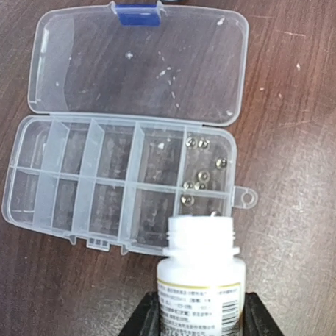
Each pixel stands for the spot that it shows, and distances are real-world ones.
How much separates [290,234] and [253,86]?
0.092 metres

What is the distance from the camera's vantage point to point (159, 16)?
128mm

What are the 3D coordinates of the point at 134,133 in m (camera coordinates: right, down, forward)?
(-0.020, -0.020, 0.141)

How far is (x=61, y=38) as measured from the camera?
0.168 metres

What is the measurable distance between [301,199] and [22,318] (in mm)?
194

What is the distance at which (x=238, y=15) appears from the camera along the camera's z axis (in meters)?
0.157

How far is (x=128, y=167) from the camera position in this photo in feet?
0.448

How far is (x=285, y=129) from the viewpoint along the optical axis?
135mm

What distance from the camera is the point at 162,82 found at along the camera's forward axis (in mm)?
149

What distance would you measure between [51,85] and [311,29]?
20.1cm

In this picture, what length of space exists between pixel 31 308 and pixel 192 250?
12.7 cm

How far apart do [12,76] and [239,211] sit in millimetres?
196

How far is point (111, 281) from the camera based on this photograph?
127 millimetres

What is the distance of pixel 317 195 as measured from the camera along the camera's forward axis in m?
0.125

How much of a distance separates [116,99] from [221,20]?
96mm

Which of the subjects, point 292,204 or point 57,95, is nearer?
point 292,204

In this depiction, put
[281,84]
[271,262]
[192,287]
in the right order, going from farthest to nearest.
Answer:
[281,84]
[271,262]
[192,287]

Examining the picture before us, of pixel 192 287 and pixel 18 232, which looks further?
pixel 18 232

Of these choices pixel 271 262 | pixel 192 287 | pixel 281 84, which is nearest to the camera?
pixel 192 287

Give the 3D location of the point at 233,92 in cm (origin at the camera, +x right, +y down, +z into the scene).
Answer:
(3.9, -4.7, 14.3)

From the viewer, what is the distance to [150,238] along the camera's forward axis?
0.130m

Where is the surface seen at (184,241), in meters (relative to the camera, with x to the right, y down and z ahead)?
(0.005, 0.025, 0.081)

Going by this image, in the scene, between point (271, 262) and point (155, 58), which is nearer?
point (271, 262)
